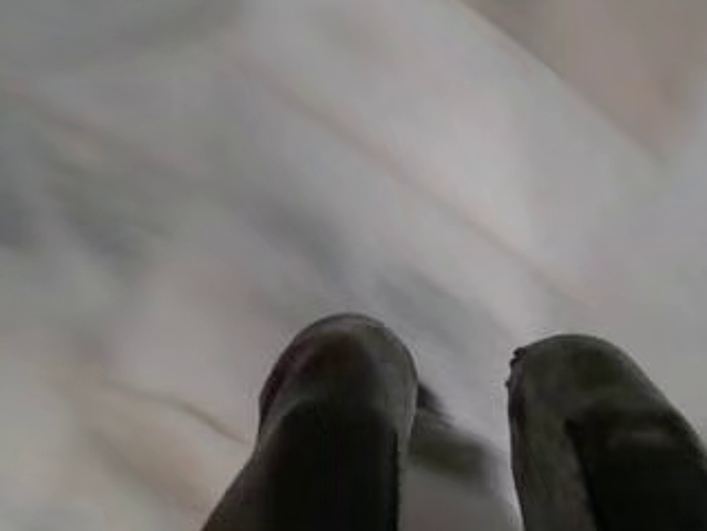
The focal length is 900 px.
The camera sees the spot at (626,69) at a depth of 65.5 centimetres.
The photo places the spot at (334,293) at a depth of 64.5 centimetres.
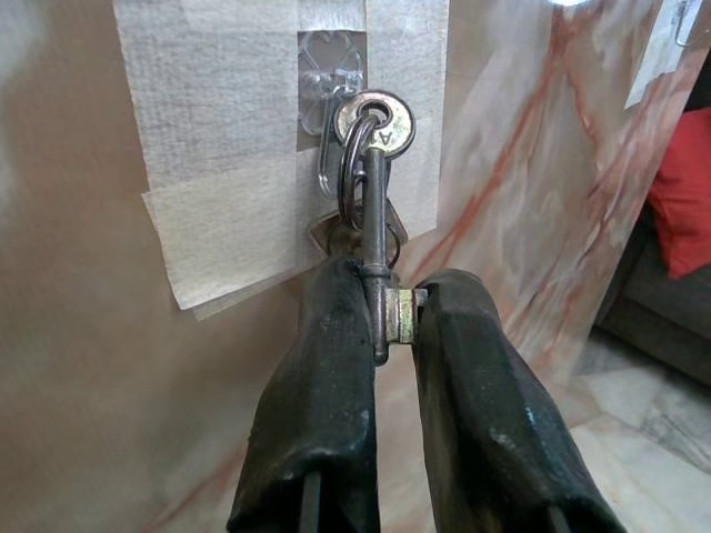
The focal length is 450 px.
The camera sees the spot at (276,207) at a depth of 11.5 centimetres.
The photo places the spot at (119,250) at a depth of 9.3 centimetres.
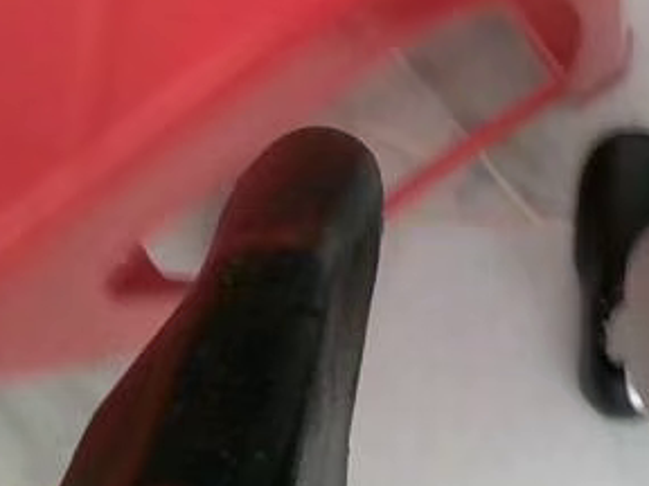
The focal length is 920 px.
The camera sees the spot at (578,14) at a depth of 35.5 centimetres.
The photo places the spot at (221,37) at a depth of 22.1 centimetres.
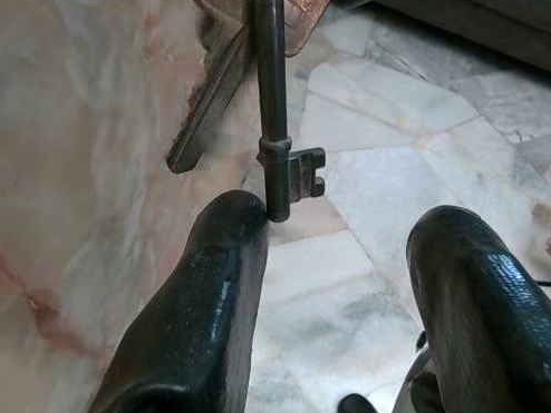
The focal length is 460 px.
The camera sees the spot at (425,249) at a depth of 9.6 centimetres.
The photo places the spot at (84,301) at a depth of 29.6 centimetres.
